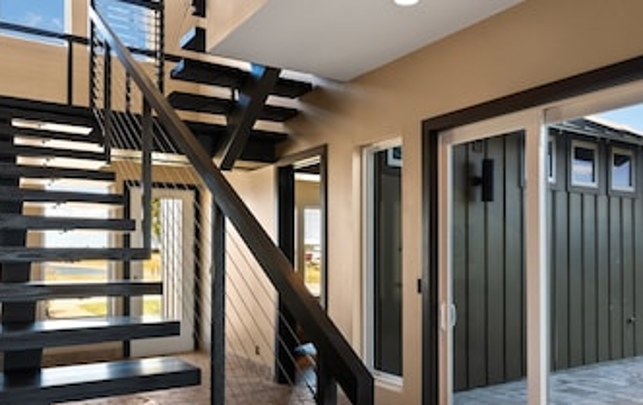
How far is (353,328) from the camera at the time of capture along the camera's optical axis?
4.78m

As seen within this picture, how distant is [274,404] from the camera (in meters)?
5.16

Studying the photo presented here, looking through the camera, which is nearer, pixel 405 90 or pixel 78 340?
pixel 78 340

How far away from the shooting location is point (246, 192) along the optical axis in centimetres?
709

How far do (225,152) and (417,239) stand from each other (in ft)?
6.71

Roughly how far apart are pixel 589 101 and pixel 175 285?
5442mm

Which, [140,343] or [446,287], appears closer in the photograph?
[446,287]

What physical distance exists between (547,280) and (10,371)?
9.05 ft

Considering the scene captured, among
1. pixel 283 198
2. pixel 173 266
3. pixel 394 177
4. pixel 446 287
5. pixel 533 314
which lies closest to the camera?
pixel 533 314

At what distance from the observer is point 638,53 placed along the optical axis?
2.78 meters

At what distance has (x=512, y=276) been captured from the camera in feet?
15.1

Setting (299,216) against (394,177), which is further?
(299,216)

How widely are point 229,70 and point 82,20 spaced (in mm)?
3529

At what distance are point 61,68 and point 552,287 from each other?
5978 millimetres

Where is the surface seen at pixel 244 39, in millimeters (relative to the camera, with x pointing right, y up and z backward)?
(-492, 1066, -4036)

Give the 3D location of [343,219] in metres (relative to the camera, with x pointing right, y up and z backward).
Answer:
(0.21, -0.16, -5.02)

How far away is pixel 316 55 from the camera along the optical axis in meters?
4.29

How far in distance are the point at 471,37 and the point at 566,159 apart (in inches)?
50.7

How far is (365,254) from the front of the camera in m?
4.78

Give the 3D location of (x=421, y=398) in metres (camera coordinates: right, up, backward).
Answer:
(0.72, -1.40, -3.93)

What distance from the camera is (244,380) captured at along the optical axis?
6066 millimetres

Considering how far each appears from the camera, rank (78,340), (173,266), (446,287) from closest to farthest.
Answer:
(78,340), (446,287), (173,266)

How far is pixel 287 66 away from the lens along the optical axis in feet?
15.0
